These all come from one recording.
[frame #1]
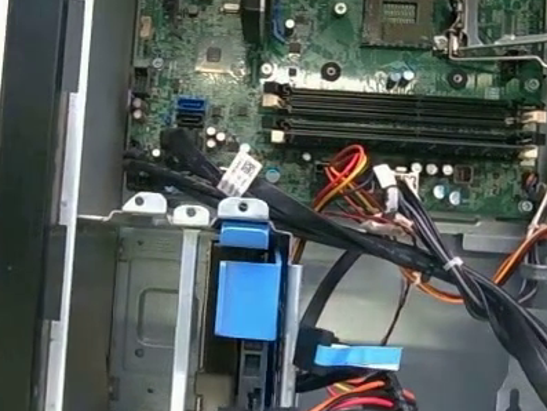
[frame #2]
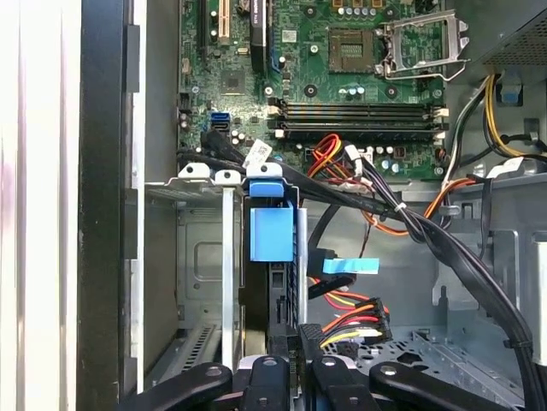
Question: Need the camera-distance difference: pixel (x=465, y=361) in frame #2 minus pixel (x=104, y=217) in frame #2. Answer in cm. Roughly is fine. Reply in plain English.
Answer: By about 12 centimeters.

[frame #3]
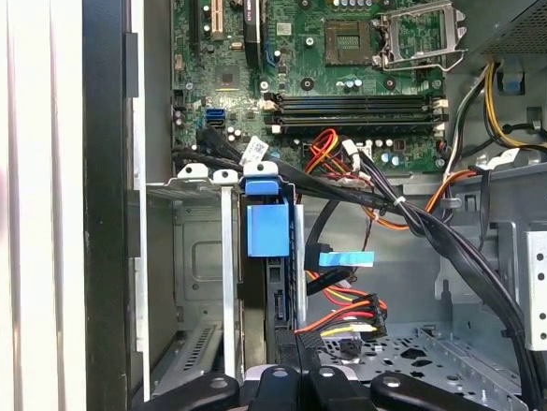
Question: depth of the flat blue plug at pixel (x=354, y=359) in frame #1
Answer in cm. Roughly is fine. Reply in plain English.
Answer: Roughly 18 centimeters.

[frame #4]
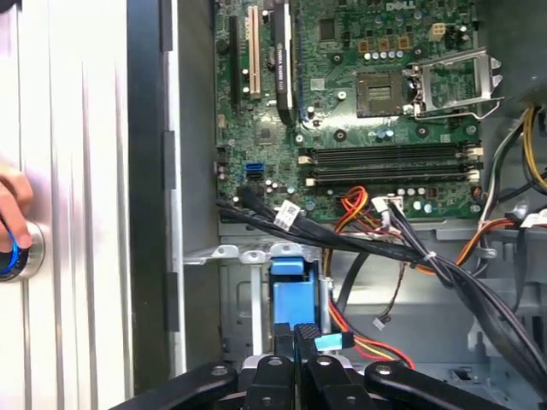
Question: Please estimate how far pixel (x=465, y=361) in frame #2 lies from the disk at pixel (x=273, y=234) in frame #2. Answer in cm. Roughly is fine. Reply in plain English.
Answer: It's about 21 centimeters.

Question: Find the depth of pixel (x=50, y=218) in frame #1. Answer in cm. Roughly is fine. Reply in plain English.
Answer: Looks like 17 centimeters.

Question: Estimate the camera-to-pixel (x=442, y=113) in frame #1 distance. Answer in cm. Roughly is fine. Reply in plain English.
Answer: Around 33 centimeters.

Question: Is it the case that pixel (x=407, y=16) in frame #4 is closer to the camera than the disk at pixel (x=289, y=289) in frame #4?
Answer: nope

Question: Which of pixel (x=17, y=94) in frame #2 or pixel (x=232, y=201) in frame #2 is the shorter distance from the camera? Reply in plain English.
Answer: Pretty sure it's pixel (x=232, y=201) in frame #2.

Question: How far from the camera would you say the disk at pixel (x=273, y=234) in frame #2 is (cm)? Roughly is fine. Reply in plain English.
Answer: Depth: 17 centimeters.

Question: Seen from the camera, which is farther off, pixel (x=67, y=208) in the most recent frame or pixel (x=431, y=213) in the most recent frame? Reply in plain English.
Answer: Pixel (x=67, y=208) in the most recent frame is farther.

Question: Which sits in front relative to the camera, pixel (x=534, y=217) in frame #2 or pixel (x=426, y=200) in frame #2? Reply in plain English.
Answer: Closer: pixel (x=534, y=217) in frame #2

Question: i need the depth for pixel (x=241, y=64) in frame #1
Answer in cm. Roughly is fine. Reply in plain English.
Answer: Looks like 33 centimeters.

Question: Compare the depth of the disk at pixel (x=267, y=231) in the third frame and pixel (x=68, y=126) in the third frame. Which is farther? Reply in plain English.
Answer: Pixel (x=68, y=126) in the third frame is more distant.

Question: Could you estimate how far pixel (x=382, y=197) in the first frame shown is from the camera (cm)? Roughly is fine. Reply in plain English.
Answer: Estimated at 28 centimeters.

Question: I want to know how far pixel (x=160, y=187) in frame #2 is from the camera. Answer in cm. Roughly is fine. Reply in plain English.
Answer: Depth: 18 centimeters.

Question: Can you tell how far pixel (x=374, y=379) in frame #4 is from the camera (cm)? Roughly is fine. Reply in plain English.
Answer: Approximately 11 centimeters.

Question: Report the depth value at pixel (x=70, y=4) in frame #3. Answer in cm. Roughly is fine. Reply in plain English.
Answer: Roughly 35 centimeters from the viewpoint.

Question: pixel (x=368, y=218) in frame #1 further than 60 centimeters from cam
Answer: nope

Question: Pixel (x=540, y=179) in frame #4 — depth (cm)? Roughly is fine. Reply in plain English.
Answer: 27 centimeters, roughly.

